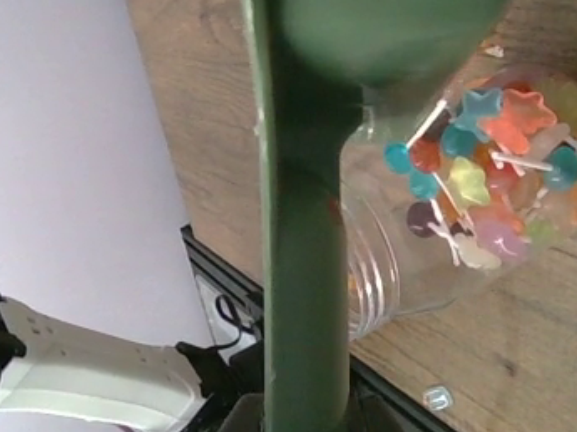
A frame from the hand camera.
Let me know the depth of the spot at pixel (139, 278). A rough figure will do. Reply in plain English. -> The estimated depth of the spot at pixel (139, 278) from the camera is 886 mm.
Kindly provide the distance between the spot at pixel (214, 407) and the spot at pixel (126, 210). A rough figure will do. Reply in plain English. -> A straight line from the spot at pixel (214, 407) to the spot at pixel (126, 210) would be 355 mm long.
Which is nearest the camera out of the spot at pixel (214, 407) and the spot at pixel (122, 220)? Reply in plain English. -> Looking at the spot at pixel (214, 407) and the spot at pixel (122, 220), what sits nearer the lens is the spot at pixel (214, 407).
